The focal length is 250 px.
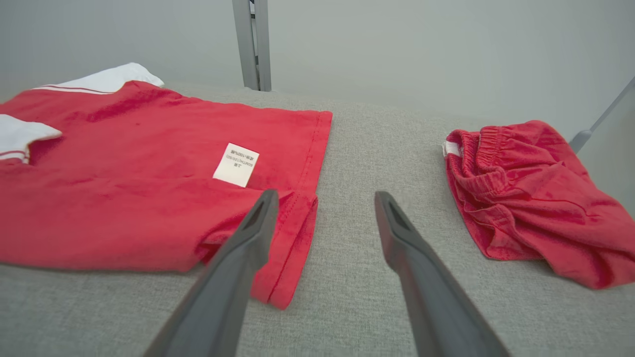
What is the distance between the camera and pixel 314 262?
17.7 centimetres

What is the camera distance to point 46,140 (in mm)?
239

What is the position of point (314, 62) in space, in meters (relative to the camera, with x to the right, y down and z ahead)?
(-0.005, -0.298, 0.627)

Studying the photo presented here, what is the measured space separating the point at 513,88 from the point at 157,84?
0.809 m

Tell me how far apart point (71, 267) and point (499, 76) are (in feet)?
2.768

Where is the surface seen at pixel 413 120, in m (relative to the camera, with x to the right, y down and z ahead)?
(0.142, -0.083, 0.356)

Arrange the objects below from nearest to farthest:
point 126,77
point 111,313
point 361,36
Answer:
1. point 111,313
2. point 126,77
3. point 361,36

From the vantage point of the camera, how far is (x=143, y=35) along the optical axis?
60.4 cm

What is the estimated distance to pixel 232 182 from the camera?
7.88 inches

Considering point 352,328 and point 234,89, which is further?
point 234,89

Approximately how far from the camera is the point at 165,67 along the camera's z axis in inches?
25.84

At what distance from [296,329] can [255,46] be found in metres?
0.651

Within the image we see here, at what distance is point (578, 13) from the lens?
506 mm

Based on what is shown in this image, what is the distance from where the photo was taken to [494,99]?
0.650m

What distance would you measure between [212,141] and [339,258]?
0.176 meters

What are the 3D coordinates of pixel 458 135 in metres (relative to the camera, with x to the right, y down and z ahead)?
(0.153, -0.045, 0.260)

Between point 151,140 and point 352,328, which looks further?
point 151,140

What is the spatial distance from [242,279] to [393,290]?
0.432 feet

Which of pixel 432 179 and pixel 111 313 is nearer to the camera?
pixel 111 313

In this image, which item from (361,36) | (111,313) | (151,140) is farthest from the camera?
(361,36)

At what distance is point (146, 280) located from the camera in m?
0.159

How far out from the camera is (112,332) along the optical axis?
13.8cm

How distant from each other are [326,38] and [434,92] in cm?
32.0
